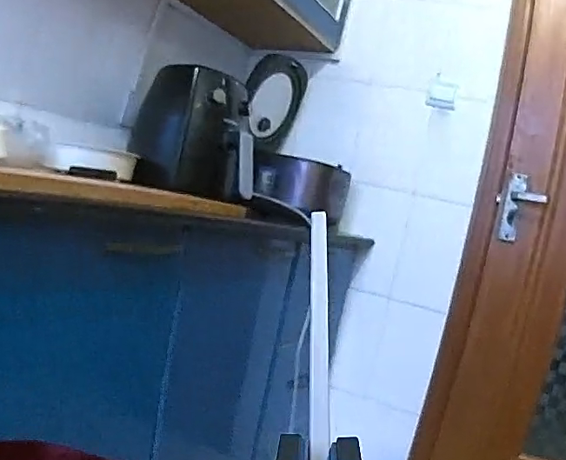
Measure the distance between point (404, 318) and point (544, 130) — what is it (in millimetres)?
641

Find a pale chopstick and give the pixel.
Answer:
(321, 361)

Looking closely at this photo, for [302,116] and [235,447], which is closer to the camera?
[235,447]

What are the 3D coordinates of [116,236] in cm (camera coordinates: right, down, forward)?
(-21.3, 0.4, 66.9)

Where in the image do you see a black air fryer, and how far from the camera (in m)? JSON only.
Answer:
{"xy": [189, 135], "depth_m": 1.068}

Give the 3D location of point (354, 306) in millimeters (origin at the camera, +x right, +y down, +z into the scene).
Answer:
(201, 215, 1498)

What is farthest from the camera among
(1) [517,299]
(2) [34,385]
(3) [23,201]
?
(1) [517,299]

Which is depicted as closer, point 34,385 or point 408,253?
point 34,385

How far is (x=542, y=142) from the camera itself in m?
1.275

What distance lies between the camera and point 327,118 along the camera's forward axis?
157.3cm

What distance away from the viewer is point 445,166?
141.1 centimetres

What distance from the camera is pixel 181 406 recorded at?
87.6 cm

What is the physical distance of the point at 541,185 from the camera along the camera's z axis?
1.271 meters

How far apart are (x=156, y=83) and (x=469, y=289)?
92.3cm

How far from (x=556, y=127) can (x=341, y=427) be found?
41.00 inches

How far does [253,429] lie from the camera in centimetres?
114.1

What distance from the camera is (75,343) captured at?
637 mm

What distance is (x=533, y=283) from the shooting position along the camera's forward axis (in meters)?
1.263

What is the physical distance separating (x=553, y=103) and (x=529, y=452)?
93.9 centimetres
